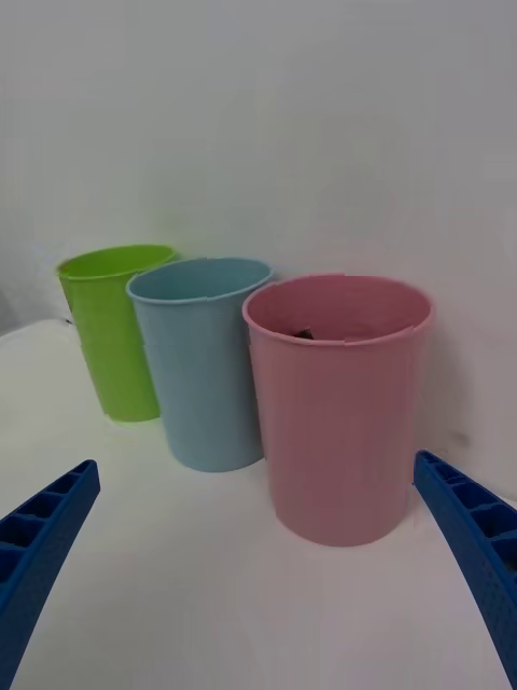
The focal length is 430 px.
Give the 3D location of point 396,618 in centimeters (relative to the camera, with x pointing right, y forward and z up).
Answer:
(11.6, 34.0, -22.0)

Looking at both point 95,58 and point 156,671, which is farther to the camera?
point 95,58

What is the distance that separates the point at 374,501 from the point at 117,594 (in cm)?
24.7

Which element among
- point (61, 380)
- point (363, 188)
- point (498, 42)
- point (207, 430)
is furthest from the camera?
point (61, 380)

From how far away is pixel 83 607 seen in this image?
37.0 cm

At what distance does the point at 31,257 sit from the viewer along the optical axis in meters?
0.982

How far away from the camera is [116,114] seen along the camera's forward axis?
602mm

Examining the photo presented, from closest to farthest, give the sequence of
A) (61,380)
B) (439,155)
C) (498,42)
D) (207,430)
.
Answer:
1. (498,42)
2. (439,155)
3. (207,430)
4. (61,380)

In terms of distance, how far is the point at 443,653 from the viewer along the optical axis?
31.5 centimetres

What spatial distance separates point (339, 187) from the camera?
432 millimetres

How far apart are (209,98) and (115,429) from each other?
44.9cm

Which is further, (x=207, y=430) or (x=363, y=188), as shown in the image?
(x=207, y=430)

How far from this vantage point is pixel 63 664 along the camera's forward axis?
1.079 ft

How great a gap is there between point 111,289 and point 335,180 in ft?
0.954

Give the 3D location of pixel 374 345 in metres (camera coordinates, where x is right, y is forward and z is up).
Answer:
(0.086, 0.303, 0.002)

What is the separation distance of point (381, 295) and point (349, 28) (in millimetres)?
240

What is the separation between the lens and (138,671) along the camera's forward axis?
32.0 cm

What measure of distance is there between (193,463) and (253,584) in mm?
173

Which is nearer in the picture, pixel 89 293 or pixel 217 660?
pixel 217 660

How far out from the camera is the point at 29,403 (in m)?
0.688

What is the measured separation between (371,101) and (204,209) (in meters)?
0.255

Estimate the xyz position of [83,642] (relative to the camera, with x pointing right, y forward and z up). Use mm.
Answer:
(-140, 343, -241)

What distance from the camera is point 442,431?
0.467 m
